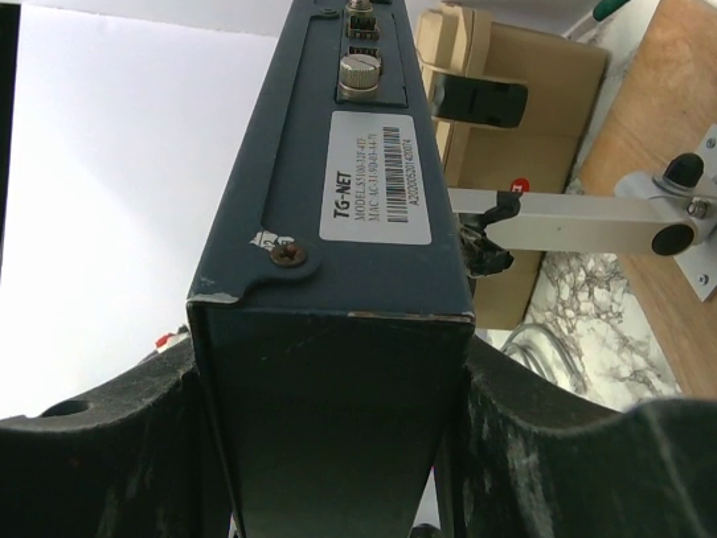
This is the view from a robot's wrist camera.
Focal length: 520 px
Question: How far apart are the fingertips and the wooden board at pixel column 701, row 72 in millimetres?
Answer: The distance from the fingertips to the wooden board at pixel column 701, row 72 is 424 mm.

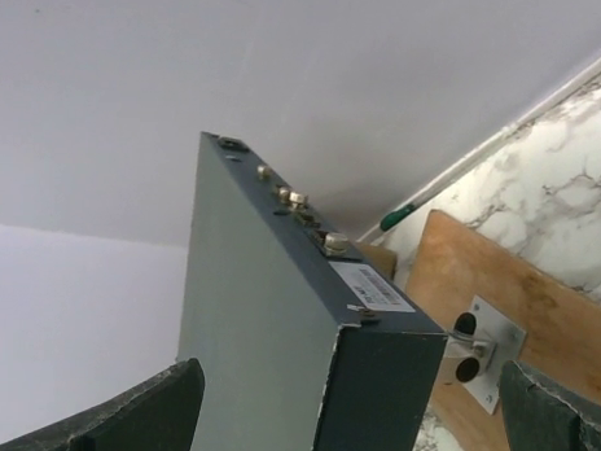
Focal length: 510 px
Question: How far apart are the fingertips and the wooden board at pixel column 591, row 350 in millimetres?
Answer: The distance from the fingertips to the wooden board at pixel column 591, row 350 is 350 mm.

